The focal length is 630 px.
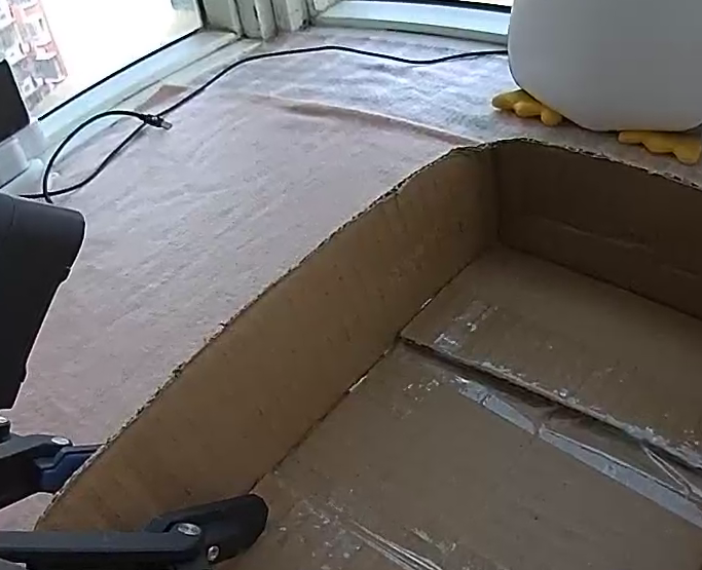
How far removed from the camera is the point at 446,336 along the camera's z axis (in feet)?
0.871

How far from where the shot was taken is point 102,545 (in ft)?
0.475

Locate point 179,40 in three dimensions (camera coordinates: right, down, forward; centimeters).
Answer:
(-19.9, -28.1, 66.8)

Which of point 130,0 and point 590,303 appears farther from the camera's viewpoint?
point 130,0

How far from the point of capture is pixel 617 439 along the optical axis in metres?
0.212

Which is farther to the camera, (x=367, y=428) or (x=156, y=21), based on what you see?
(x=156, y=21)

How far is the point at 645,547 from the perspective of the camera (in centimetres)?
17.8

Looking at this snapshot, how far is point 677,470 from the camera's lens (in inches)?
7.72

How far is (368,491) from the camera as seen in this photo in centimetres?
21.9

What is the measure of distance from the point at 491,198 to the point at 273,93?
307 mm

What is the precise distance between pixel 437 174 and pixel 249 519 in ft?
0.524

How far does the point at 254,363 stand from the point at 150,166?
1.023ft

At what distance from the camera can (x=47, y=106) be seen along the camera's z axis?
1.876 ft

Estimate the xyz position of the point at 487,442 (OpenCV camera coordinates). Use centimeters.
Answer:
(5.0, 5.7, 22.4)

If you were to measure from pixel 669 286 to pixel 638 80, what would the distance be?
0.172 metres

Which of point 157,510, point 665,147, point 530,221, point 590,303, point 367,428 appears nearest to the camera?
point 157,510

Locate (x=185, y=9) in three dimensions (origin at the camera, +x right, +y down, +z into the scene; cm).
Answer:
(-19.4, -31.6, 65.9)

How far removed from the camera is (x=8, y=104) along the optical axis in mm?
481

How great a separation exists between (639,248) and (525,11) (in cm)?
22.0

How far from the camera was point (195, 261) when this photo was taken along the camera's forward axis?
1.189ft

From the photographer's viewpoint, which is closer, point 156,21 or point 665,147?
point 665,147

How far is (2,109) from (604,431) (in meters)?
0.522

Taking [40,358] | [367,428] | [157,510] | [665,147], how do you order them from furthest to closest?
[665,147] → [40,358] → [367,428] → [157,510]
